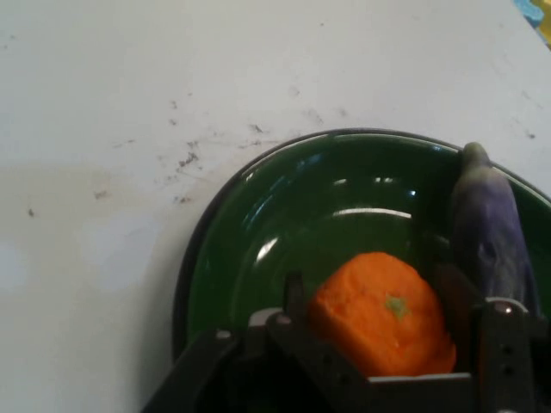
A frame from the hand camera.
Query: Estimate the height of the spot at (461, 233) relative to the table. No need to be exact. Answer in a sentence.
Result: Its height is 3 centimeters.
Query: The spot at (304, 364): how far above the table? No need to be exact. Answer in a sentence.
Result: It's 10 centimeters up.
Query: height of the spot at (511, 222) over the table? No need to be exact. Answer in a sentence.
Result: It's 4 centimeters up.
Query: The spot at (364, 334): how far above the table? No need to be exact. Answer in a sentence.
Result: Its height is 5 centimeters.
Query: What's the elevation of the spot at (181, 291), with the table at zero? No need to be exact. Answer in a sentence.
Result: It's 3 centimeters up.
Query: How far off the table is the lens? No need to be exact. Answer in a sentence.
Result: It's 20 centimeters up.
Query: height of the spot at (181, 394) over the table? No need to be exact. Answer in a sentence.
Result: Its height is 9 centimeters.
